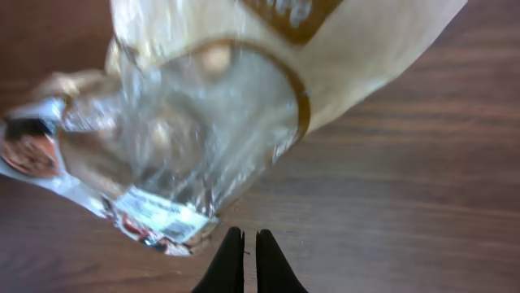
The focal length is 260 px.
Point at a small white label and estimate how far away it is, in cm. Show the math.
Pixel: (171, 219)
Edges: (123, 194), (196, 232)
Apparent size = sqrt((196 - 123)^2 + (232 - 194)^2) = 82 px
True size ≈ 4.8 cm
Depth = focal length * true size / apparent size = 260 * 4.8 / 82 = 15.2 cm
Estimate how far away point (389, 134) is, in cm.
14.1
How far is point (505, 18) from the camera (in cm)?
11.3
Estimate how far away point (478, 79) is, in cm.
12.3
